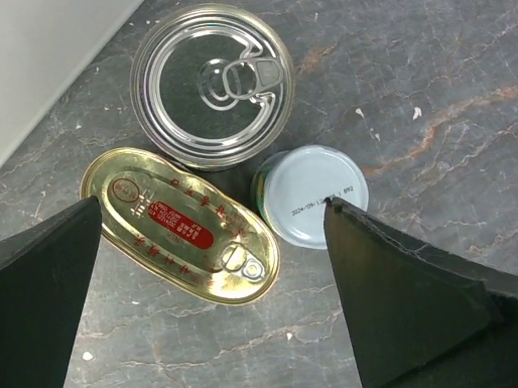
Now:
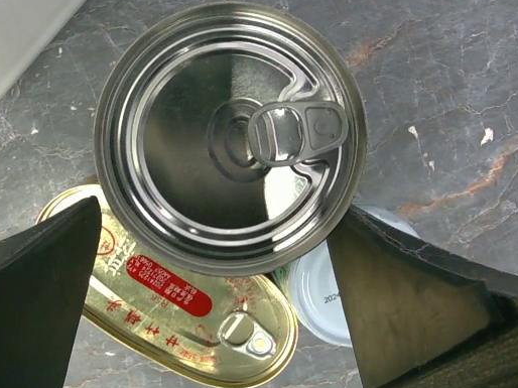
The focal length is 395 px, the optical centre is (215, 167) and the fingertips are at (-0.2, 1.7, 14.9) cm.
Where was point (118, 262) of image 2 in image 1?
[142, 207]
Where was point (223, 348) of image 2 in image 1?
[224, 273]
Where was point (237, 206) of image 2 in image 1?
[219, 124]
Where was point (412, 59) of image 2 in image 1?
[351, 60]
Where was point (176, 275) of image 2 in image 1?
[185, 216]
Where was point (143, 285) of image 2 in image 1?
[161, 225]
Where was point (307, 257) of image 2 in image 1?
[275, 180]
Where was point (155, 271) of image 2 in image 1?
[169, 214]
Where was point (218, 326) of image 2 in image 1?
[218, 255]
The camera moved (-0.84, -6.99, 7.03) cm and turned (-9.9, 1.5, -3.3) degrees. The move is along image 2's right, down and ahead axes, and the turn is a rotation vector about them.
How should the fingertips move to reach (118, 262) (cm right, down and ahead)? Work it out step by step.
Same point in image 1: (142, 207)
Lens distortion: small
With the camera's turn undone = (142, 207) rotated by (9.9, -1.5, 3.3) degrees = (131, 134)
Parallax in y = 134 - 262 = -128 px
Pixels from centre = 134 - 167 = -33 px
Depth = (focal length × move down - pixels from centre × move ahead) / parallax = (395 × (-6.99) - (-33) × 7.03) / (-128) = (-2761.05 - (-231.99)) / (-128) = -2529.06 / (-128) = 19.8 cm
Right of the camera = (x - centre x) × depth / focal length = (118 - 215) × 19.8 / 395 = -4.9 cm
Down from the camera = (y - centre y) × depth / focal length = (262 - 167) × 19.8 / 395 = 4.8 cm
Offset = (right, down, depth) - fingertips = (-4.9, 4.8, 19.8) - (-0.2, 1.7, 14.9) = (-4.7, 3.1, 4.9) cm
Between the fingers? no
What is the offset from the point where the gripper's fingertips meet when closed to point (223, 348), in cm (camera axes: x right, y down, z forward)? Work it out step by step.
Same point in image 1: (224, 273)
Lens distortion: small
With the camera's turn undone = (224, 273) rotated by (9.9, -1.5, 3.3) degrees = (210, 202)
Parallax in y = 202 - 348 = -146 px
Pixels from centre = 202 - 167 = 35 px
Depth = (focal length × move down - pixels from centre × move ahead) / parallax = (395 × (-6.99) - 35 × 7.03) / (-146) = (-2761.05 - 246.05) / (-146) = -3007.1 / (-146) = 20.6 cm
Right of the camera = (x - centre x) × depth / focal length = (223 - 215) × 20.6 / 395 = 0.4 cm
Down from the camera = (y - centre y) × depth / focal length = (348 - 167) × 20.6 / 395 = 9.4 cm
Offset = (right, down, depth) - fingertips = (0.4, 9.4, 20.6) - (-0.2, 1.7, 14.9) = (0.6, 7.7, 5.7) cm
Between the fingers? no
